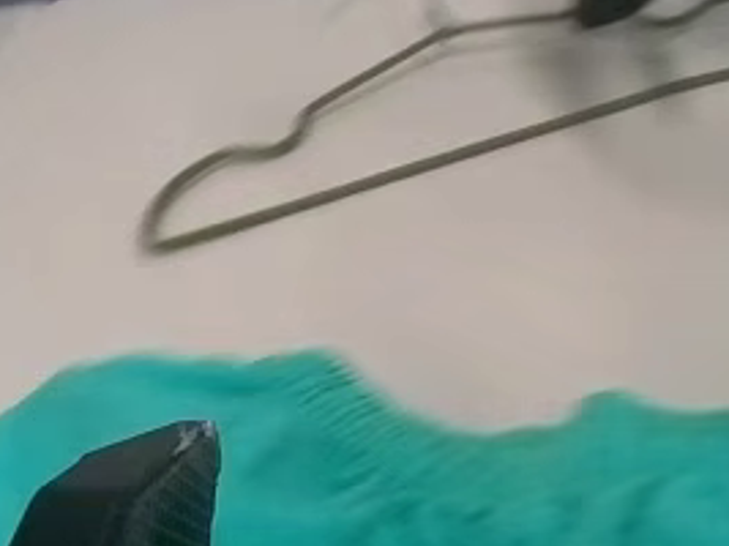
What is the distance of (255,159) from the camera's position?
44.1 cm

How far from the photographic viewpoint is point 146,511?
81 millimetres

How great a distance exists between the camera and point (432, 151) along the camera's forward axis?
0.413m

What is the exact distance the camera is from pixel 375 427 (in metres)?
0.266

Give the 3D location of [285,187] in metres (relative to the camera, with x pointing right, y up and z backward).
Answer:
(-0.030, 0.032, -0.418)

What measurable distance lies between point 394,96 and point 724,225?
0.166 metres

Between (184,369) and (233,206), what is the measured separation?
0.150 m

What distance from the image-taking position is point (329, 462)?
24.9cm

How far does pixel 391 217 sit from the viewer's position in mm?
385

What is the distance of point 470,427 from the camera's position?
0.947ft

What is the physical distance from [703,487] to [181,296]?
20.9 cm

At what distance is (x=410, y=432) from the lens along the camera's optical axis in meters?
0.269

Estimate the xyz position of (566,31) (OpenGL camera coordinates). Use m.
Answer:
(0.086, 0.102, -0.464)

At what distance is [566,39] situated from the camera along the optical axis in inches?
17.99

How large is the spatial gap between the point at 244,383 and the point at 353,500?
4.7 cm

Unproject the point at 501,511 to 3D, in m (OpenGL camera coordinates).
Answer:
(0.031, -0.054, -0.238)
